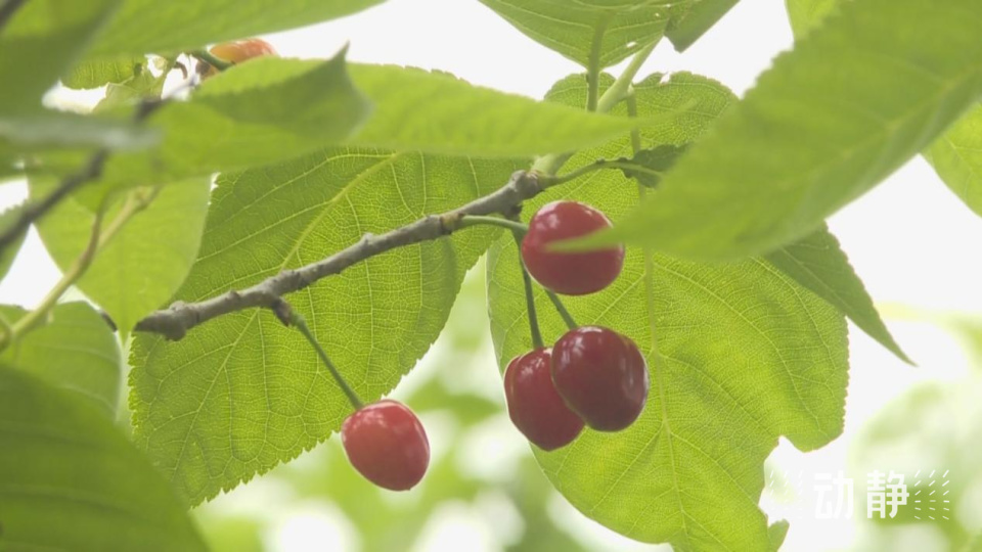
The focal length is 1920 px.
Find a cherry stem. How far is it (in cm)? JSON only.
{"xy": [529, 297], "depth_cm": 44.0}
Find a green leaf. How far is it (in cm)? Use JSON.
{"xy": [339, 311], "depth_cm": 47.2}
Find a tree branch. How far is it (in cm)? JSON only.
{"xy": [399, 236], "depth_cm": 41.5}
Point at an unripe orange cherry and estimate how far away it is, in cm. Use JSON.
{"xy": [238, 52], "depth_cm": 49.2}
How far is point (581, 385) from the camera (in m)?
0.40
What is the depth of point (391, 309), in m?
0.47
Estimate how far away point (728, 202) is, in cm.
30.5
